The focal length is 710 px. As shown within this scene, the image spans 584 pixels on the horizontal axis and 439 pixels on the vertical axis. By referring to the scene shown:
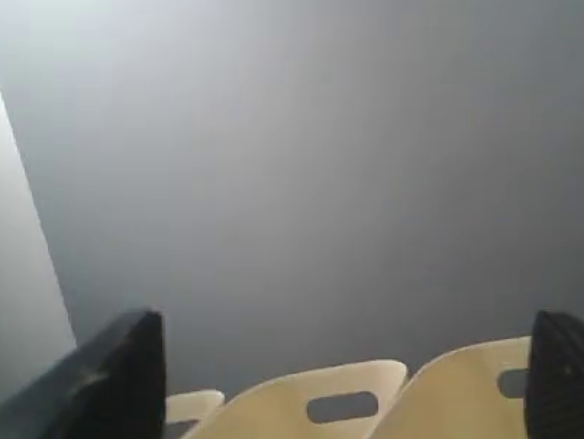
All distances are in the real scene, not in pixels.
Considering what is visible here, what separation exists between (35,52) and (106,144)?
0.199 m

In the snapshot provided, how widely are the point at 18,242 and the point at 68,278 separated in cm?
13.8

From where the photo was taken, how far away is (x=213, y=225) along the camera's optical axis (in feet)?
3.810

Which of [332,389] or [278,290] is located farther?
[278,290]

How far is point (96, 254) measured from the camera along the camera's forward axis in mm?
1276

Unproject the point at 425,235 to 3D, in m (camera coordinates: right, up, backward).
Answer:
(0.191, -0.023, -1.014)

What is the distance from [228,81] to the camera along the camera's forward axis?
43.08 inches

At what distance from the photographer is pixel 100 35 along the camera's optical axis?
1169mm

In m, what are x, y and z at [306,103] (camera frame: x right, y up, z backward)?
(0.021, 0.172, -1.050)

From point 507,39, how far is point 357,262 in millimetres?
388

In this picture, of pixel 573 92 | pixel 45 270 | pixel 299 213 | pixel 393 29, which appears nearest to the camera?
pixel 573 92

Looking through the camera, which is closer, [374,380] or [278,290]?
[374,380]

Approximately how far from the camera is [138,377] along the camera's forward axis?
0.108 meters

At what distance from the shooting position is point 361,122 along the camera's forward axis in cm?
102.0

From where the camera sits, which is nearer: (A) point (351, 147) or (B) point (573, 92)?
(B) point (573, 92)

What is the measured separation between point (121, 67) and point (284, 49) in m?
0.290

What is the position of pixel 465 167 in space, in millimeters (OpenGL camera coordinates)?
(241, 72, -971)

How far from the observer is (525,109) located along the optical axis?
922 mm

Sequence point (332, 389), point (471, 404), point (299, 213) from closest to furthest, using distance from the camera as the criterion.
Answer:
1. point (471, 404)
2. point (332, 389)
3. point (299, 213)

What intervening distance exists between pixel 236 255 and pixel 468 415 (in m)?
0.594

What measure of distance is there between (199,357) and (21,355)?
0.412 m

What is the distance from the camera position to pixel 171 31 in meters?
1.114

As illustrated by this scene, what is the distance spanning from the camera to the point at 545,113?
0.912 m
